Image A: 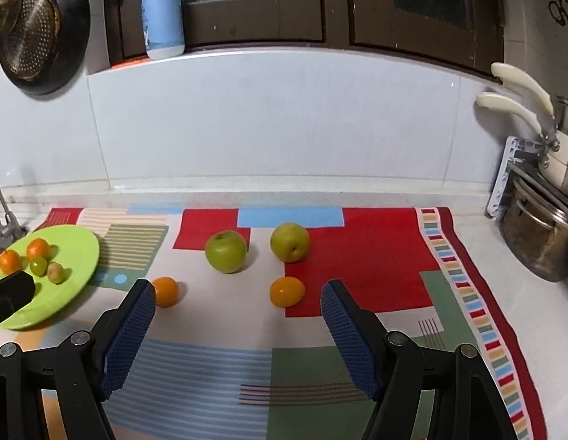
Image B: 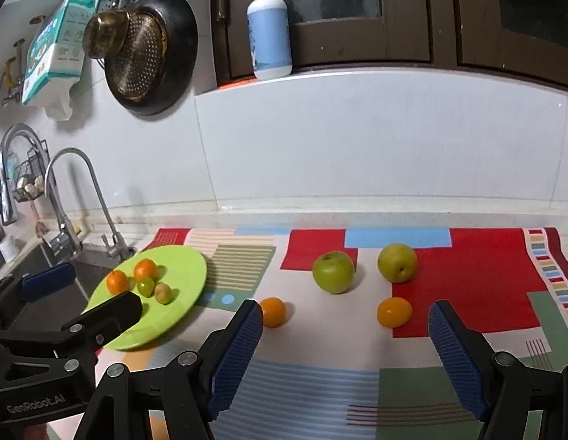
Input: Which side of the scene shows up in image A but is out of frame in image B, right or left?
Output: right
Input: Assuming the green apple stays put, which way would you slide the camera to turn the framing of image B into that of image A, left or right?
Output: right
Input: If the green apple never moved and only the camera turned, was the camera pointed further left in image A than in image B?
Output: no
